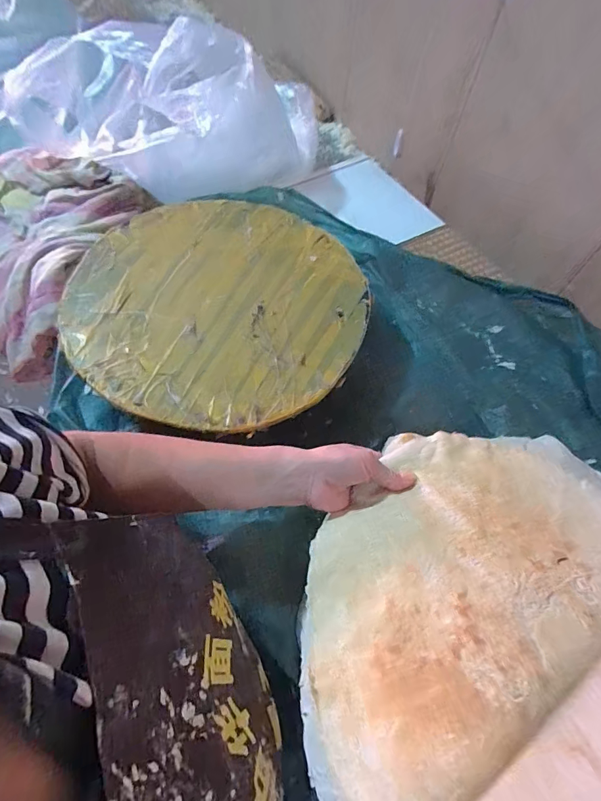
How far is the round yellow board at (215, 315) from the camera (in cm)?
55.2
